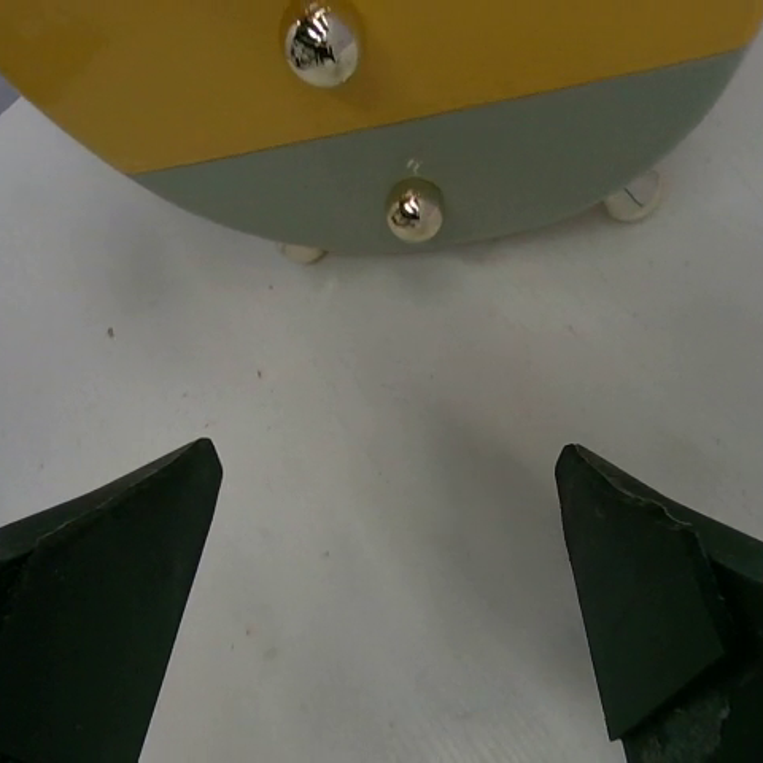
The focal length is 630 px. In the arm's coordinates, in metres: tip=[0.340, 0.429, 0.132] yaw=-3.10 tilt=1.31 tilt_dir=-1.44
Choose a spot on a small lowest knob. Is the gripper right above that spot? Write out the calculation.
Small lowest knob: at (417, 202)
Going straight down, the gripper lands at: (483, 537)
Error right in the image ≈ -0.005 m
Error up in the image ≈ 0.107 m
Image right, in the arm's axes = (cos(yaw), sin(yaw)) = (cos(-3.10), sin(-3.10)) = (-0.999, -0.042)
Image up, in the arm's axes = (-sin(yaw), cos(yaw)) = (0.042, -0.999)
Move = error right · image right + error up · image up = -0.005 · (-0.999, -0.042) + 0.107 · (0.042, -0.999) = (0.009, -0.107) m
Target = tip + move = (0.340, 0.429) + (0.009, -0.107) = (0.349, 0.322) m
Distance to move = √(0.009² + (-0.107)²) = 0.107 m
Lined up (within 0.02 m)? 0.107 ≥ 0.02, so no
